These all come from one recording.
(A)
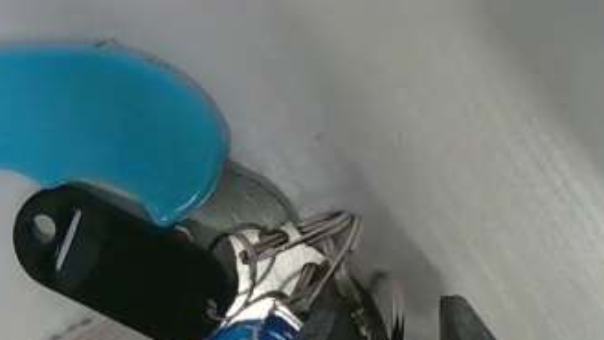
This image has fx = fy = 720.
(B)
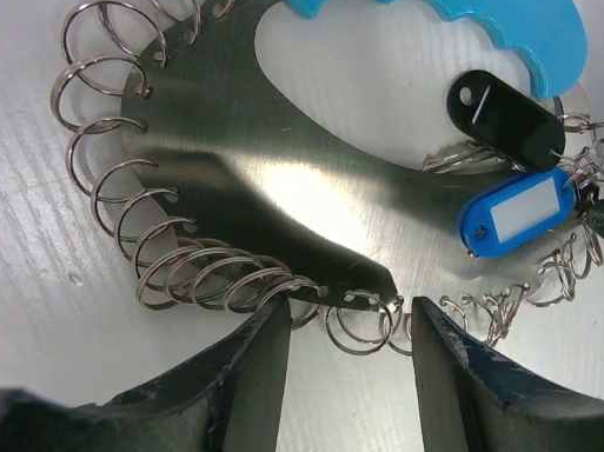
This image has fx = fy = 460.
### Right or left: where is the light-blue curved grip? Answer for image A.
Left

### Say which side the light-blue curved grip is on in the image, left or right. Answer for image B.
Right

